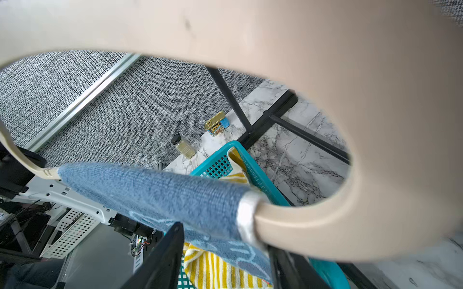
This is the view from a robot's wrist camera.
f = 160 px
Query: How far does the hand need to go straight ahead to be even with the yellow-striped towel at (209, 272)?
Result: approximately 0.115 metres
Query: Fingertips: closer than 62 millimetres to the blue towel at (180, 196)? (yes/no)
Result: yes
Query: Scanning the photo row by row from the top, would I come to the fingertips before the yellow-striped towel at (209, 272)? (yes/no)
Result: yes
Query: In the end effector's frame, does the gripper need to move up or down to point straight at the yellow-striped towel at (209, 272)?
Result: down
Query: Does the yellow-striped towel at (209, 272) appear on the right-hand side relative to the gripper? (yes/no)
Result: no
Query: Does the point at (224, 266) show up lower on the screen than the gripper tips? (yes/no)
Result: yes
